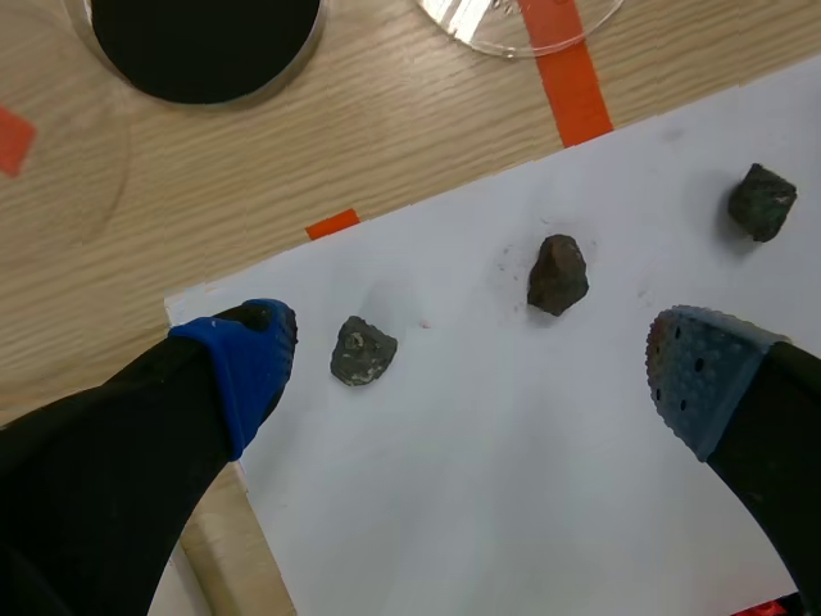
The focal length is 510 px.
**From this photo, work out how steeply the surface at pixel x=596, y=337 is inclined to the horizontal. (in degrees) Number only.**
0

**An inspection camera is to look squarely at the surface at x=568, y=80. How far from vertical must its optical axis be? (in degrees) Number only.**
0

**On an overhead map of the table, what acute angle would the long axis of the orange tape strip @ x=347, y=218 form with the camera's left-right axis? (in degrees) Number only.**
24

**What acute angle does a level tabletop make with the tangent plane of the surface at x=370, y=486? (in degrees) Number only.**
0

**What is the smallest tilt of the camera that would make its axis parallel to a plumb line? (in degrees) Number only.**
6

